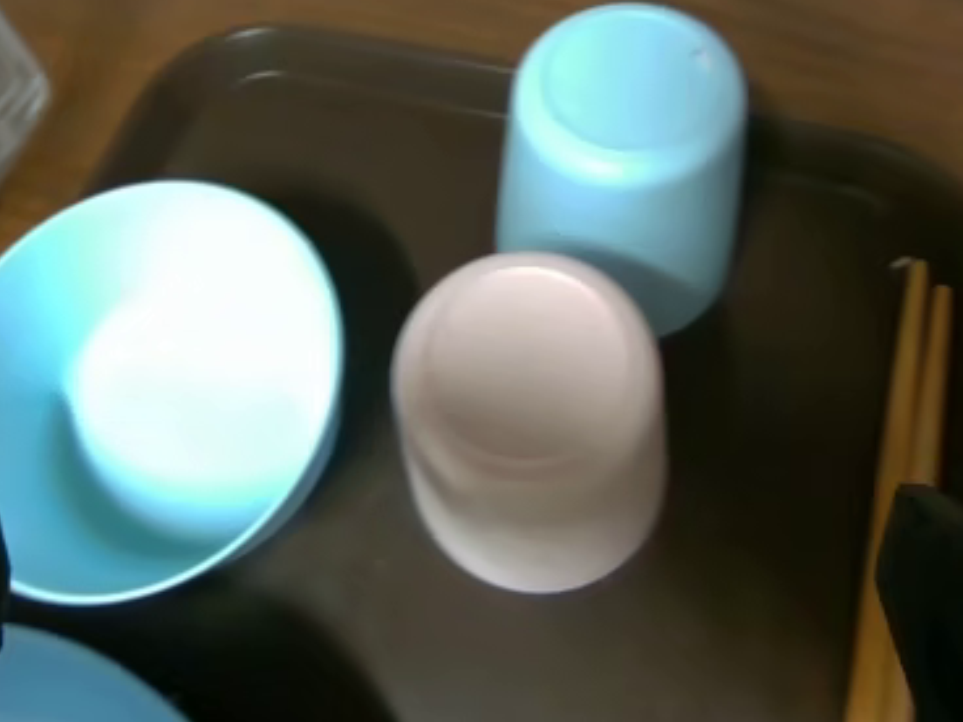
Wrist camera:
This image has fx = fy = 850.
The light-blue cup at pixel (626, 111) doesn't move. Which way, right or left, does the black tray at pixel (341, 631) need to travel in the image to reach it? Return JSON. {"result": "right"}
As the image shows it, is the pale pinkish-white cup at pixel (527, 383) left or right of the black tray at pixel (341, 631)? Return JSON. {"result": "right"}
The light-blue bowl at pixel (132, 388) remains still. In the picture, must the black tray at pixel (341, 631) travel down or up to get to it? Return JSON. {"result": "up"}
For the pale pinkish-white cup at pixel (527, 383), the stationary target, which direction must the light-blue bowl at pixel (132, 388) be moved horizontally in the image? Return JSON. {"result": "right"}
What is the depth of the light-blue bowl at pixel (132, 388) relative to the pale pinkish-white cup at pixel (527, 383), as seen from the camera: farther or closer? Return JSON. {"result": "farther"}
